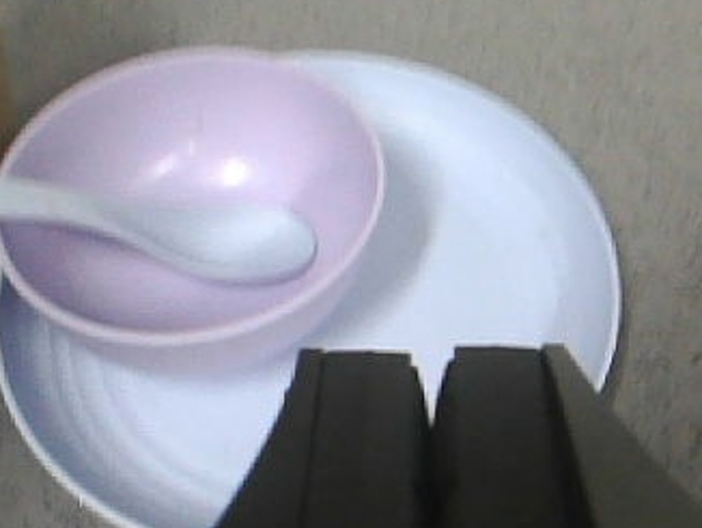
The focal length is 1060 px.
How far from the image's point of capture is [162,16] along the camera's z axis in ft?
1.740

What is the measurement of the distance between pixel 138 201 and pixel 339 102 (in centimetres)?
8.8

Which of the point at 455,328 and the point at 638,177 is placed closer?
the point at 455,328

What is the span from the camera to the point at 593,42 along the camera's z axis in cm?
51.7

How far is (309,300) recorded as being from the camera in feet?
1.120

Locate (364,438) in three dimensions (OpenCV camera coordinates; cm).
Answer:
(0.1, 1.6, 9.8)

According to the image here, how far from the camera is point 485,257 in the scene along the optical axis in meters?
0.423

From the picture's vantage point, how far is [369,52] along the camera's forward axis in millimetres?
512

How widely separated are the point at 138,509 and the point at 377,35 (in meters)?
0.268

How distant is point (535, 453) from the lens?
98mm

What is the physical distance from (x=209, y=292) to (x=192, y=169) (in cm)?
5.4

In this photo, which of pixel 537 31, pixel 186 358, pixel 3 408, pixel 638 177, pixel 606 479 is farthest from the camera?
pixel 537 31

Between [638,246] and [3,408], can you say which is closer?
[3,408]

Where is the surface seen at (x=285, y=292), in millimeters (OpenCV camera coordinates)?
(-24, 10, 406)

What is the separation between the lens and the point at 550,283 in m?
0.410

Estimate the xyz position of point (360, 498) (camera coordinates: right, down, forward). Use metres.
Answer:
(0.001, 0.019, 0.090)

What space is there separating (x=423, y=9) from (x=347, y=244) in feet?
0.626

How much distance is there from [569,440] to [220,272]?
31.6 cm

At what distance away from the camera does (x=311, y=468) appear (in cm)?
9.4

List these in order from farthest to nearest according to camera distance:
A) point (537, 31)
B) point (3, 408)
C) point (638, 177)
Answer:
point (537, 31) → point (638, 177) → point (3, 408)

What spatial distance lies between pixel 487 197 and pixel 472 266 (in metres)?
0.035

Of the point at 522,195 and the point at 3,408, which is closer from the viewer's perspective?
the point at 3,408

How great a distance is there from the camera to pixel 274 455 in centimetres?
9.6
